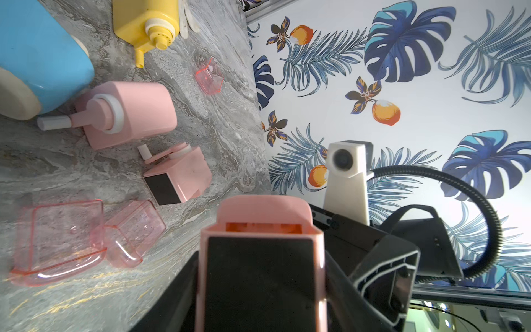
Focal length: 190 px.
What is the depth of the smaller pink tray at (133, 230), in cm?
21.2
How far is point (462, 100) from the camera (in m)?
0.538
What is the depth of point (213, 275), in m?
0.079
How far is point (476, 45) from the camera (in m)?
0.522
